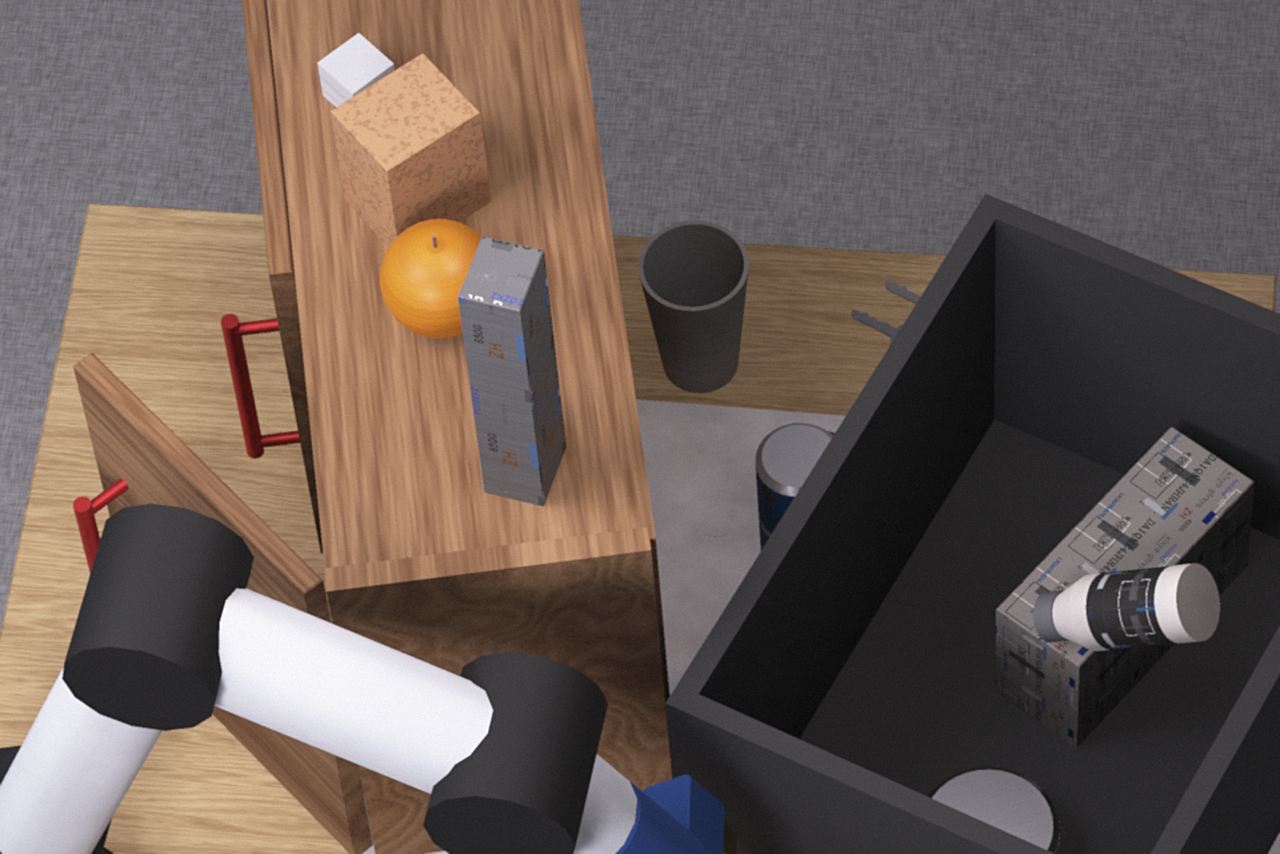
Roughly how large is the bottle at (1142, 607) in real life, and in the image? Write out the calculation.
True span ~ 11.4 cm
Opposite edges: (1033, 618), (1218, 600)
Span in the image = sqrt((1218 - 1033)**2 + (618 - 600)**2) = 186 px
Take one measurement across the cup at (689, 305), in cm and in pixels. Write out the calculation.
True span ~ 6.2 cm
Opposite edges: (646, 301), (743, 311)
Span in the image = sqrt((743 - 646)**2 + (311 - 301)**2) = 98 px
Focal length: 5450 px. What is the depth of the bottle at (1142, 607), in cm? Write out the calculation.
Depth = focal length * true span / span in the image = 5450 * 11.4 / 186 = 334.0 cm
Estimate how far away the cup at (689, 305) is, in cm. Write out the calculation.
Depth = focal length * true span / span in the image = 5450 * 6.2 / 98 = 344.8 cm
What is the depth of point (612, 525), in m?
3.054
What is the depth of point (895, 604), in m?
3.372
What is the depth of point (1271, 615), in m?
3.354
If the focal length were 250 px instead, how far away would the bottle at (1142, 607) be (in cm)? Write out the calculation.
Depth = focal length * true span / span in the image = 250 * 11.4 / 186 = 15.3 cm
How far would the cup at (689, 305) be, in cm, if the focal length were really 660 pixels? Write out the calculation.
Depth = focal length * true span / span in the image = 660 * 6.2 / 98 = 41.8 cm
